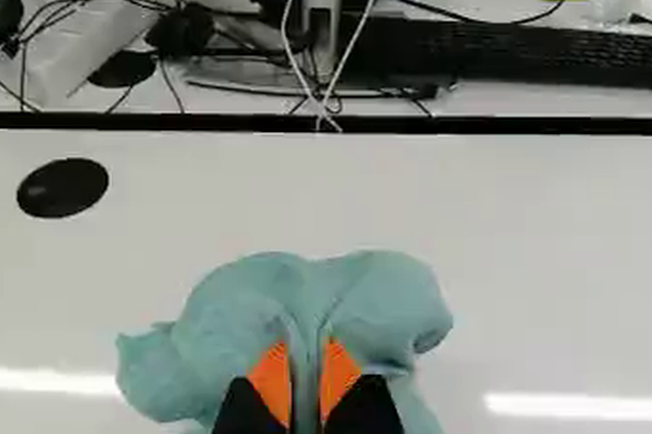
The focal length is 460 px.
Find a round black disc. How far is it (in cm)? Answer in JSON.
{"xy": [64, 189], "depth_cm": 46.3}
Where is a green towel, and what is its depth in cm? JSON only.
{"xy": [246, 310], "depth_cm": 20.5}
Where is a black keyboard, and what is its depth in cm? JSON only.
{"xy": [522, 52], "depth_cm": 55.9}
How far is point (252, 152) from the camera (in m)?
0.498
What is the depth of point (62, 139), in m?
0.512
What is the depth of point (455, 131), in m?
0.536
